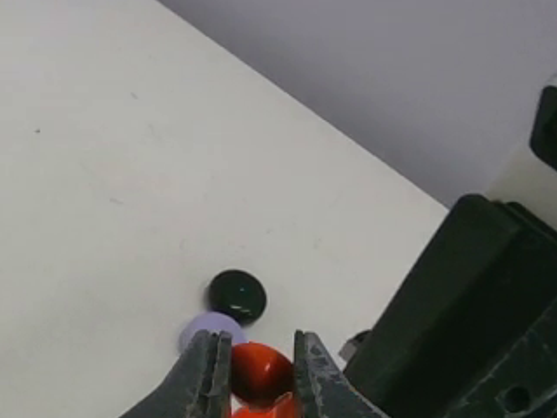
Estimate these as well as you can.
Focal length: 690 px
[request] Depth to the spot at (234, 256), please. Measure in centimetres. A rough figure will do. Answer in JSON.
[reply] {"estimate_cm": 59}
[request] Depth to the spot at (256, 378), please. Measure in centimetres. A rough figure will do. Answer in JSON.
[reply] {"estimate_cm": 14}
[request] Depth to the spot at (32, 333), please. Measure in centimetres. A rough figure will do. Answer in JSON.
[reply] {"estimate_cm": 47}
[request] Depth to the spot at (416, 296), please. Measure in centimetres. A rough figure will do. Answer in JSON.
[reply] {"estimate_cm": 23}
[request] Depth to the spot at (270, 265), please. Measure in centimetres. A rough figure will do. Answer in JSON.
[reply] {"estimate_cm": 60}
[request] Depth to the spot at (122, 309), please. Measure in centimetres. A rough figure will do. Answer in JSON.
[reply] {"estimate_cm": 51}
